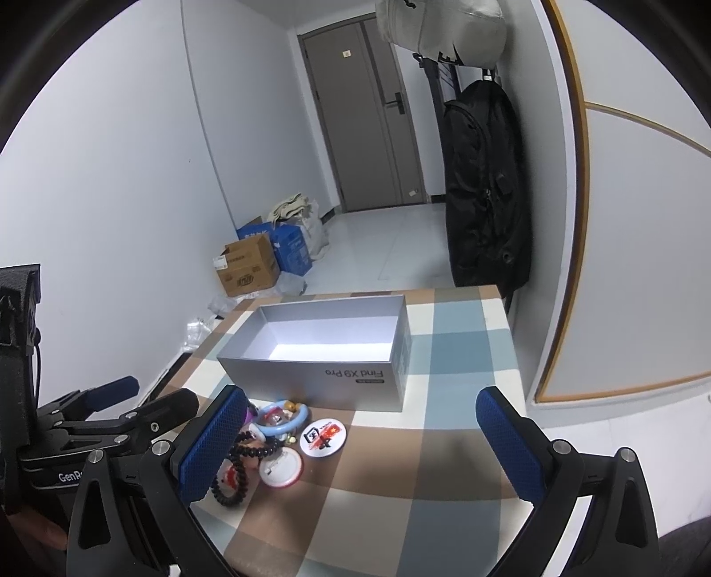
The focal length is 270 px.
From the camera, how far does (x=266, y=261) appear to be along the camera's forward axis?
118.8cm

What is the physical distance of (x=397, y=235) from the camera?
180.9 centimetres

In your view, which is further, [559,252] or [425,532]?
[559,252]

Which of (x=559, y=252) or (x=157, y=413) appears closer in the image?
(x=157, y=413)

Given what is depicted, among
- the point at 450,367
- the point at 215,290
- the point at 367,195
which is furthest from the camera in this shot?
the point at 367,195

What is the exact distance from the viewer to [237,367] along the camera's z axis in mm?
248

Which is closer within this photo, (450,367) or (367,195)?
(450,367)

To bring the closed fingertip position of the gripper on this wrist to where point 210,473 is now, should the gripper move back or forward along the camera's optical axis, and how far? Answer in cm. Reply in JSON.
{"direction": "back", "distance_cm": 6.3}

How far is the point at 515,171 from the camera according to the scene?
0.373 m

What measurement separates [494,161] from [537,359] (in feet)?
1.194

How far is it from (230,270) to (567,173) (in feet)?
4.159

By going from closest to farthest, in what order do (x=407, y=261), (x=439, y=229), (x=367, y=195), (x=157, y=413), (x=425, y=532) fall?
(x=157, y=413)
(x=425, y=532)
(x=407, y=261)
(x=439, y=229)
(x=367, y=195)

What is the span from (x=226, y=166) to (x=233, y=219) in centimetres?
32.1

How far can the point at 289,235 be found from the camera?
1407 mm

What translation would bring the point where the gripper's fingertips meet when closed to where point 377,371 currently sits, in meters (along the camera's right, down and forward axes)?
(0.009, 0.011, 0.072)

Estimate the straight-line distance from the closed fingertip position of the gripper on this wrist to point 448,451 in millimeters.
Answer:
112

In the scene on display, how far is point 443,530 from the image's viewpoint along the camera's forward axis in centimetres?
13.1

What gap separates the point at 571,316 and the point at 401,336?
1.048ft

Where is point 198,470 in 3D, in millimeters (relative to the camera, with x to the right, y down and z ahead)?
(-49, 49, 60)

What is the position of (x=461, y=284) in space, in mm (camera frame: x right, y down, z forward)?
(209, -52, 560)

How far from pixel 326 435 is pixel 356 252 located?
1.542 meters

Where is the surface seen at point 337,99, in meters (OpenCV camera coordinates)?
(-0.239, -1.907, 1.954)

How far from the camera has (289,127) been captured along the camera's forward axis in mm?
1800

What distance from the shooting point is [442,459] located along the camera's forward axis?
178mm

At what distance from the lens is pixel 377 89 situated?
72.05 inches

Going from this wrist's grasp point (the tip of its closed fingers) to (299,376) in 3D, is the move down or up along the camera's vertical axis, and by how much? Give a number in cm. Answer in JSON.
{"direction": "down", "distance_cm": 2.2}

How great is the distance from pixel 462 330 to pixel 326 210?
96.26 inches
